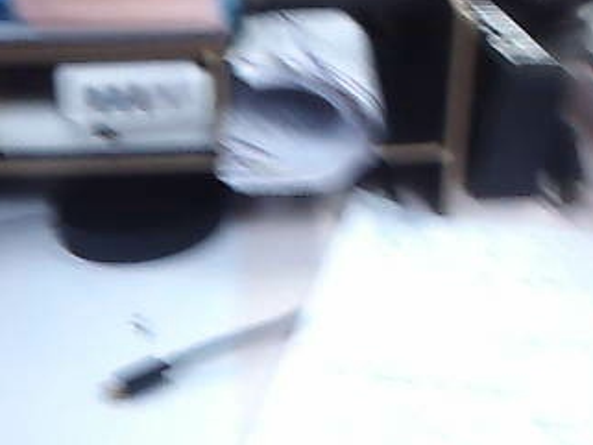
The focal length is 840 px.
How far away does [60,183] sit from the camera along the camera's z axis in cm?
48.6

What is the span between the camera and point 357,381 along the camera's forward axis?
1.200 ft

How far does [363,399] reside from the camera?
0.356m

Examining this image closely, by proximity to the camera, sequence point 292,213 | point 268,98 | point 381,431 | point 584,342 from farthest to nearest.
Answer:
point 292,213 > point 268,98 > point 584,342 > point 381,431

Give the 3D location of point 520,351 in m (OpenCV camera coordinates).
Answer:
(0.100, 0.057, 0.384)

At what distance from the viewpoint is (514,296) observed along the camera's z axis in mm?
420

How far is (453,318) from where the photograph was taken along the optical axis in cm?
40.5

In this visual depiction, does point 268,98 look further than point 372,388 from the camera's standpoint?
Yes

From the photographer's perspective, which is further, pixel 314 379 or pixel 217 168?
pixel 217 168

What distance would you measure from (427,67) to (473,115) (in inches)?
1.60

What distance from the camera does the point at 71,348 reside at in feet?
1.272

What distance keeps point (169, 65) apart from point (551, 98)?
0.695ft

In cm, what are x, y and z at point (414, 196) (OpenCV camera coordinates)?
(7.1, -1.6, 50.8)

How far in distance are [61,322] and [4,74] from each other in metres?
0.166

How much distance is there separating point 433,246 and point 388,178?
0.257ft

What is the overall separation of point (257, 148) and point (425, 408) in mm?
158

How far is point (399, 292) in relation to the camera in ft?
1.385

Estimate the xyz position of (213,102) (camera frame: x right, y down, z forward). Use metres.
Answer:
(-0.045, -0.065, 0.449)

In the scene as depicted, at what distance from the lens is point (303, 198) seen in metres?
0.510

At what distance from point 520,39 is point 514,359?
218 mm

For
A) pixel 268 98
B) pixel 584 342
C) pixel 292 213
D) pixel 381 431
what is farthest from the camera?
pixel 292 213

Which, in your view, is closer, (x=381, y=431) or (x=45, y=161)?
(x=381, y=431)

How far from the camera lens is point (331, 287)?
1.391 feet
